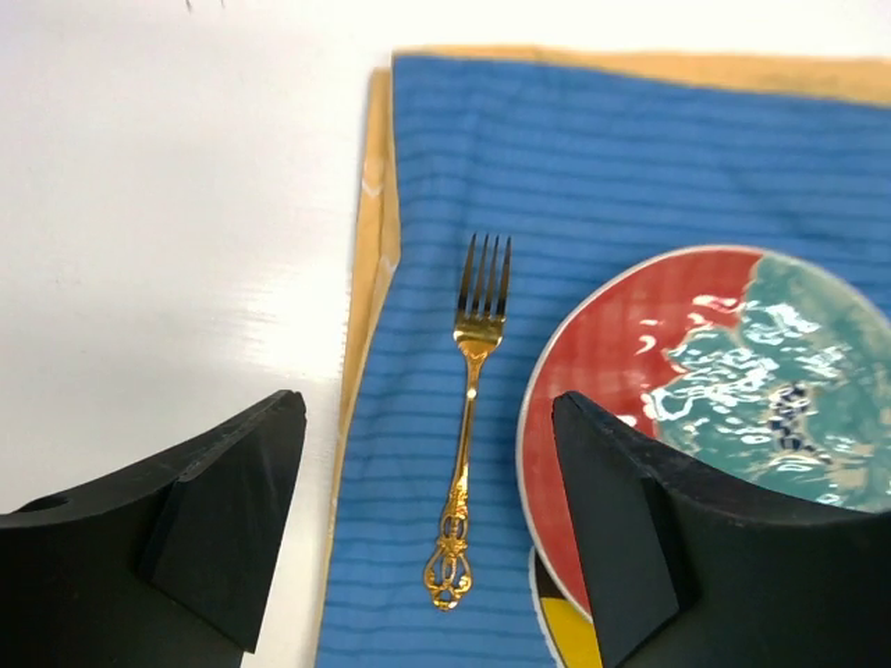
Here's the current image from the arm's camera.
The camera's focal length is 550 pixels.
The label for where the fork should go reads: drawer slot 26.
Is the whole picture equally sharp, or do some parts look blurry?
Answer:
The fork is fairly sharp, but the right side of the picture looks blurry.
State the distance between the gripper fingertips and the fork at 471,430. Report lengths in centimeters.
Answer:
14.8
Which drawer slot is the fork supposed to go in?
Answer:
Drawer slot 26
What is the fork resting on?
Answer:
A blue ribbed cloth or mat
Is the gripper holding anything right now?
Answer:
No, its jaws are open and empty
